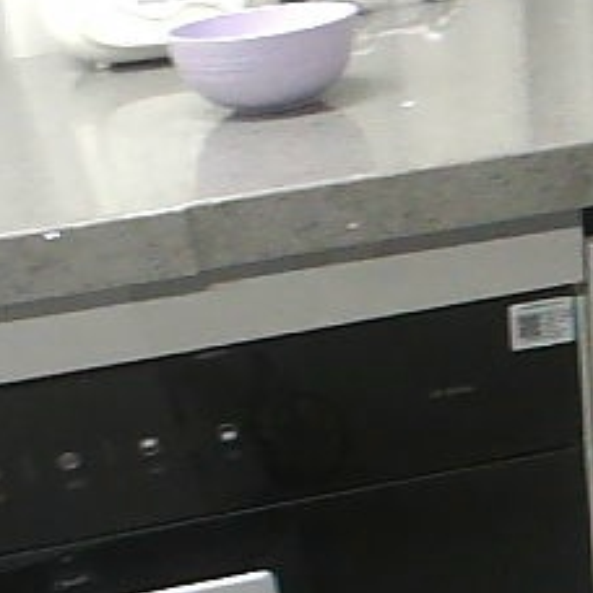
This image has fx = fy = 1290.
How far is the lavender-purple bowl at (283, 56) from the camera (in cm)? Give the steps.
Actual size ≈ 11.5 cm
Opposite edges: (179, 68), (350, 49)
Apparent size = √((350 − 179)² + (68 − 49)²) = 172 px
Distance = focal length × actual size / apparent size = 1290 × 11.5 / 172 = 86.2 cm
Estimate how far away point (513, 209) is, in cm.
74.5
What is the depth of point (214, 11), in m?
1.104
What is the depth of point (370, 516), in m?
0.826
